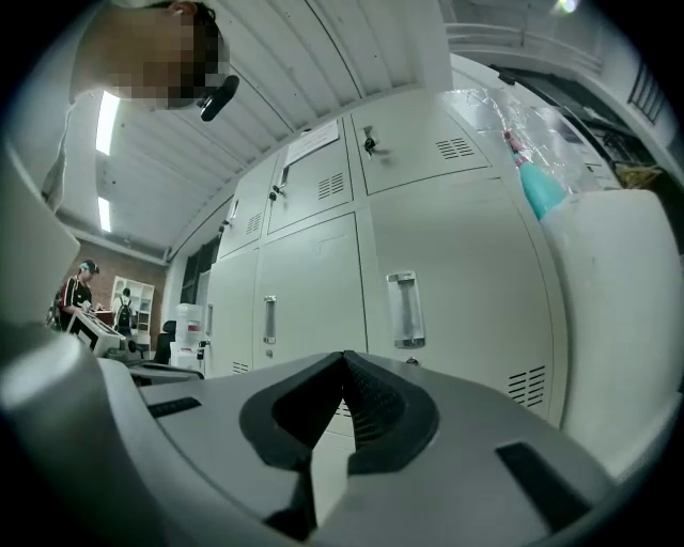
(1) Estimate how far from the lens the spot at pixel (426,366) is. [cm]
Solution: 19.4
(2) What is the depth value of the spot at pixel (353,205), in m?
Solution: 0.316
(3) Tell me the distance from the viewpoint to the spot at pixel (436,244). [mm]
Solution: 228
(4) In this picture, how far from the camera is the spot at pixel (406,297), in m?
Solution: 0.231
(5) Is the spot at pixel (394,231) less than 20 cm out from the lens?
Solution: No
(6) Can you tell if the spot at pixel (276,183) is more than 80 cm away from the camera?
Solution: No
